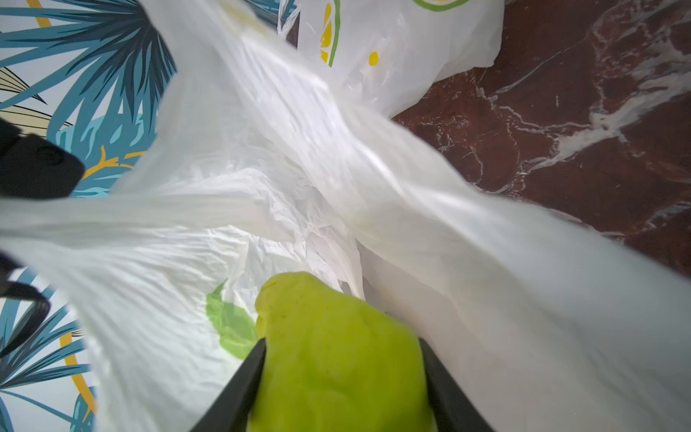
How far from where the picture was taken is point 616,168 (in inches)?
6.36

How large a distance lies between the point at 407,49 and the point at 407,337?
0.724 feet

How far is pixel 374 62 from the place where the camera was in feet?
0.765

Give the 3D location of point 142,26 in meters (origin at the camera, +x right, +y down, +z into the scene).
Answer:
(-0.399, -0.351, 0.491)

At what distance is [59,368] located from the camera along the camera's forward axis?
1.556ft

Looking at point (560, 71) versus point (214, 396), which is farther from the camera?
point (214, 396)

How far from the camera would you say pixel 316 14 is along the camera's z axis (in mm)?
274

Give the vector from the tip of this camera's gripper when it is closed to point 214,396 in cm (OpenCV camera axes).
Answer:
(-12.7, 12.2, 14.9)

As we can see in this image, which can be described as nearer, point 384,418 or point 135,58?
point 384,418

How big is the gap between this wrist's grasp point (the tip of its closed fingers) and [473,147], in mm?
219

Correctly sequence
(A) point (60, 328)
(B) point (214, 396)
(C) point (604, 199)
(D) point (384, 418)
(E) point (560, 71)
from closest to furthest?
1. (D) point (384, 418)
2. (C) point (604, 199)
3. (E) point (560, 71)
4. (B) point (214, 396)
5. (A) point (60, 328)

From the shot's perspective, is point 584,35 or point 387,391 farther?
point 584,35

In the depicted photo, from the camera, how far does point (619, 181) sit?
0.526 feet

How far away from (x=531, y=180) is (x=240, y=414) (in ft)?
0.780

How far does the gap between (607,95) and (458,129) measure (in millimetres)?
102

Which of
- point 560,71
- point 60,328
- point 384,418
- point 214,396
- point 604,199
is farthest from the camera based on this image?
point 60,328

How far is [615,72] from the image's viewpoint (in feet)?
0.536

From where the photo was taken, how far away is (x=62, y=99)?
0.437m

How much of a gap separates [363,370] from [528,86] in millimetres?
244

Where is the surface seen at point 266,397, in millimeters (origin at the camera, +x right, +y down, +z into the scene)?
(-21, 49, 70)

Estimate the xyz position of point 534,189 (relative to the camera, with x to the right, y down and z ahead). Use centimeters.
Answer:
(15.7, -1.7, 19.5)

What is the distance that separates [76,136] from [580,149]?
0.726 meters

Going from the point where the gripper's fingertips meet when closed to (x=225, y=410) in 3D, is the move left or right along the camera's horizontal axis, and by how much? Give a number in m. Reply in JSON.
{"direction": "left", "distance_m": 0.030}

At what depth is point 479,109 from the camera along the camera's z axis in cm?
23.1

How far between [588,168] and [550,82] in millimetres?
69

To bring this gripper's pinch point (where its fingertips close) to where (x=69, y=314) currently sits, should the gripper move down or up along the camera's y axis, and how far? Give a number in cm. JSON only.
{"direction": "down", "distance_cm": 13.4}

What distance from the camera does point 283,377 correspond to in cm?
7.0
